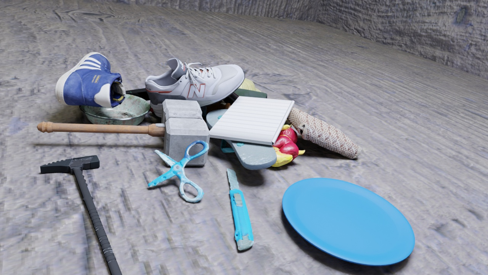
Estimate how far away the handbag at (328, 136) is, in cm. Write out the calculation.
Opposite edges: (288, 117), (360, 152)
Actual span across the view ~ 19.6 cm
Apparent span = sqrt((360 - 288)**2 + (152 - 117)**2) = 80 px
Focal length ~ 350 px
Depth = focal length * actual span / apparent span = 350 * 19.6 / 80 = 85.8 cm
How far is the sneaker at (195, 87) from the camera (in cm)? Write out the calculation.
Opposite edges: (147, 93), (242, 68)
Actual span across the view ~ 22.5 cm
Apparent span = sqrt((242 - 147)**2 + (93 - 68)**2) = 98 px
Depth = focal length * actual span / apparent span = 350 * 22.5 / 98 = 80.4 cm
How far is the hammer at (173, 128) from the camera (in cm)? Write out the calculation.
Opposite edges: (38, 124), (206, 162)
Actual span across the view ~ 35.0 cm
Apparent span = sqrt((206 - 38)**2 + (162 - 124)**2) = 172 px
Depth = focal length * actual span / apparent span = 350 * 35.0 / 172 = 71.2 cm
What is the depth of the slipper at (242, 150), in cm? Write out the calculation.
Opposite edges: (206, 114), (270, 166)
Actual span across the view ~ 18.0 cm
Apparent span = sqrt((270 - 206)**2 + (166 - 114)**2) = 82 px
Depth = focal length * actual span / apparent span = 350 * 18.0 / 82 = 76.8 cm
